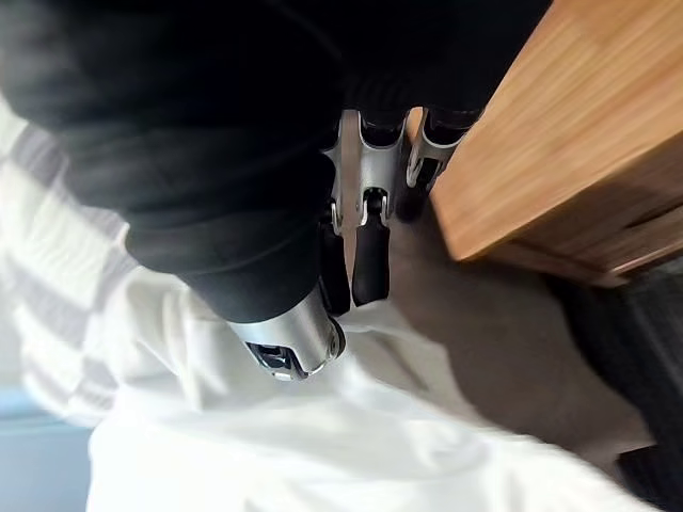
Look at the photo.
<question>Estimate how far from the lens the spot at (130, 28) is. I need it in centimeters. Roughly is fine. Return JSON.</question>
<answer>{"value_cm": 4}</answer>
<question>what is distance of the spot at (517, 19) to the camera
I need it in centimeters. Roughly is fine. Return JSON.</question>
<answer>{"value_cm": 6}</answer>
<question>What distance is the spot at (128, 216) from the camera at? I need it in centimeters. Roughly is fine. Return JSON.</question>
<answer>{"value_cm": 6}</answer>
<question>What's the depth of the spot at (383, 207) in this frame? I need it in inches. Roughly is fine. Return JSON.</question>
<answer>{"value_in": 6}</answer>
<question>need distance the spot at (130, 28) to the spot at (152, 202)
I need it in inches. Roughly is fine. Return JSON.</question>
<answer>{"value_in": 1}</answer>
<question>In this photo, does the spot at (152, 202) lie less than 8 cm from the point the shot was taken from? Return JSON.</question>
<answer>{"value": true}</answer>
